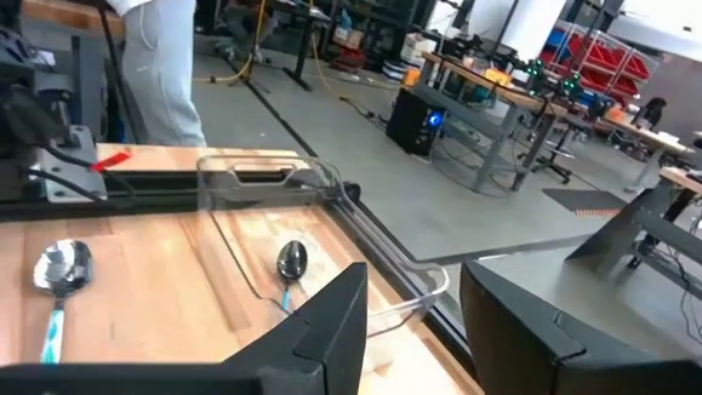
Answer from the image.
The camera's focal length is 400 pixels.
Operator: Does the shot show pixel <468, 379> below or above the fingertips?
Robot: Pixel <468, 379> appears below the fingertips in the shot.
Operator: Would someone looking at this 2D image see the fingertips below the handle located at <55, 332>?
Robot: No.
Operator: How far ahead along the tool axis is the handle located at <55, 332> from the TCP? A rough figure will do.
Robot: About 6in along the axis.
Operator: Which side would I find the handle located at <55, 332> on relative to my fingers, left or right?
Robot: It's left for the handle located at <55, 332>.
